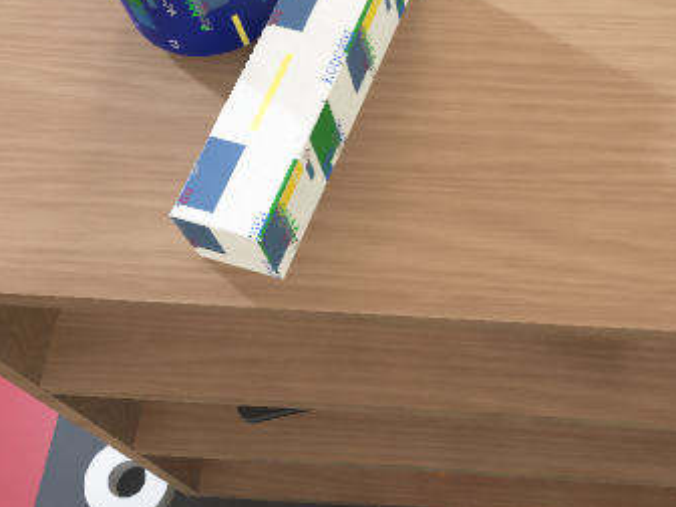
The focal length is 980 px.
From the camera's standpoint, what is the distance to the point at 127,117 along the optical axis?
0.507m

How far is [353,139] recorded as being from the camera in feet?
1.567

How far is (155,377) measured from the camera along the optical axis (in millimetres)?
592

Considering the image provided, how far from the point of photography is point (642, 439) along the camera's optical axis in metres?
0.647

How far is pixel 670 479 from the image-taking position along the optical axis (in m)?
0.630

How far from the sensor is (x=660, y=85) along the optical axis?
0.459 metres

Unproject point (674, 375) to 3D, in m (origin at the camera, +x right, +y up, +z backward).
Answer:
(0.190, -0.068, -0.528)

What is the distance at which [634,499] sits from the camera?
75.7 cm

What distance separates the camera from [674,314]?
406mm

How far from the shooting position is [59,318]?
2.041 feet
